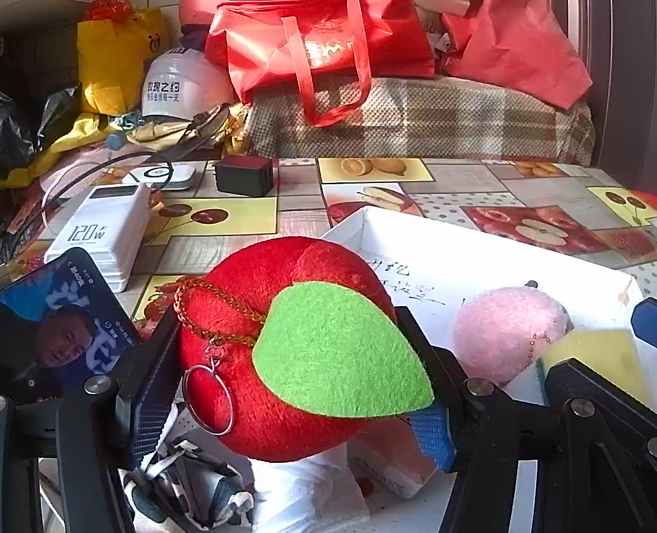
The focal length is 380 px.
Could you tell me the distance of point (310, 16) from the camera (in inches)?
21.98

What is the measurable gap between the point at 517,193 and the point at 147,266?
470mm

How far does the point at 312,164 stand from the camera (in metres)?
0.520

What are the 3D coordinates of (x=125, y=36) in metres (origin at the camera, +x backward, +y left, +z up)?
(-0.587, 0.412, 0.469)

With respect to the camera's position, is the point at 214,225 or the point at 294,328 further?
the point at 214,225

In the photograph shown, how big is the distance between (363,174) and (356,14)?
292 mm

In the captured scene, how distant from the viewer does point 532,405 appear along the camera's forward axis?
7.8cm

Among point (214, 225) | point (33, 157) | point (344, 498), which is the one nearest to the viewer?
point (344, 498)

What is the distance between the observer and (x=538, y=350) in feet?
0.547

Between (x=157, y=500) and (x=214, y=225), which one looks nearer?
(x=157, y=500)

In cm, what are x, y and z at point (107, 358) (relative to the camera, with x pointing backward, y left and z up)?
(-18.1, 12.2, -5.5)

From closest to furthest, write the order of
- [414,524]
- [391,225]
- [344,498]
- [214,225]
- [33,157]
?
[344,498], [414,524], [391,225], [214,225], [33,157]

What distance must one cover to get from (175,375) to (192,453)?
0.056 meters

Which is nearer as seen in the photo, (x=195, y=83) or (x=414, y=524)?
(x=414, y=524)

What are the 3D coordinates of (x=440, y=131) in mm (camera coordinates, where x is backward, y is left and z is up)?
(-654, -216, 247)

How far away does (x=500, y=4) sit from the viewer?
0.528 metres

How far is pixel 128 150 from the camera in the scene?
64.7cm

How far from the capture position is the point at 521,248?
0.269 meters

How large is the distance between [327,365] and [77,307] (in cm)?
17.0

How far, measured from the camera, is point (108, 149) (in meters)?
0.628

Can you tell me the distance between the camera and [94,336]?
0.178 m

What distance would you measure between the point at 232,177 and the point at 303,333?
1.298 feet

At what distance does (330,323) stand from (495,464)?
0.045 m
